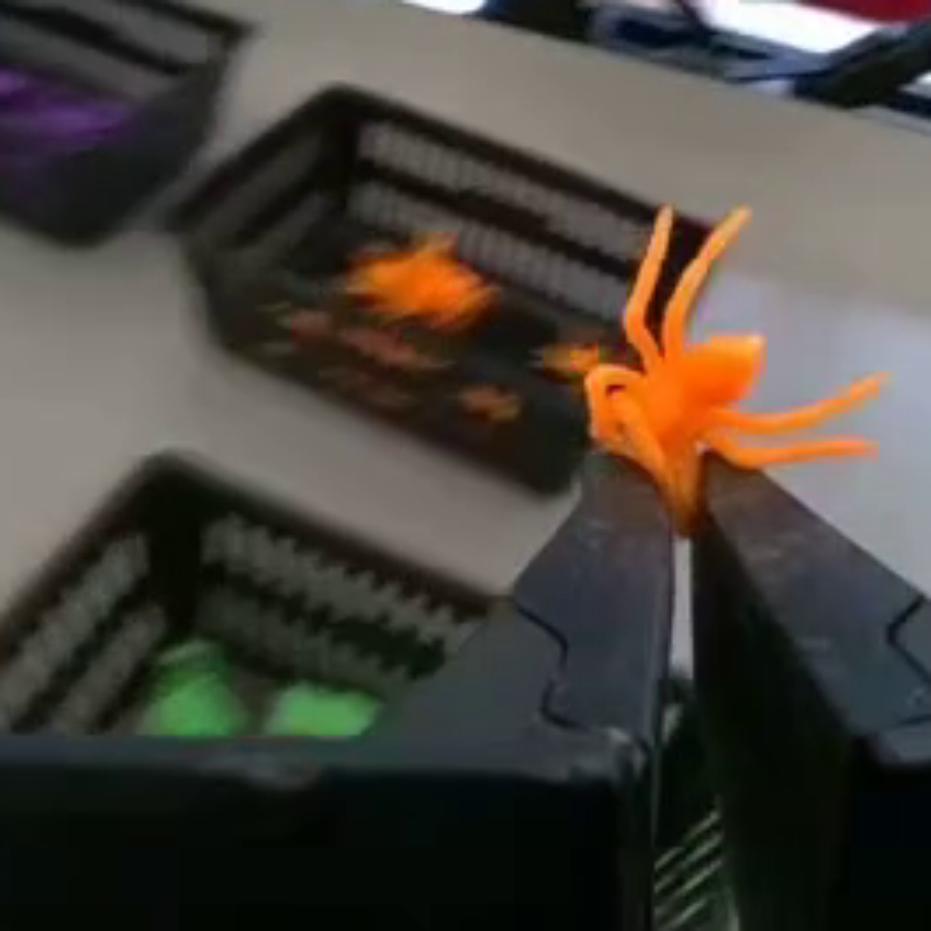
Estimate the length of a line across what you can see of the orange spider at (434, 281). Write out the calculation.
True span ≈ 5.0 cm
Edge pixels: (344, 281), (484, 281)
Apparent span = 484 - 344 = 140 px
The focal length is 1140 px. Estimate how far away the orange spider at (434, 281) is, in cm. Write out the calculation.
Distance from the camera = focal length * true span / apparent span = 1140 * 5.0 / 140 = 40.7 cm
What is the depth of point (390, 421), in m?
0.35
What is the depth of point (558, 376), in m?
0.39
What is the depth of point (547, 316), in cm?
40.8
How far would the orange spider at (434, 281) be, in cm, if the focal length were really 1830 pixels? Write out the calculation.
Distance from the camera = focal length * true span / apparent span = 1830 * 5.0 / 140 = 65.4 cm
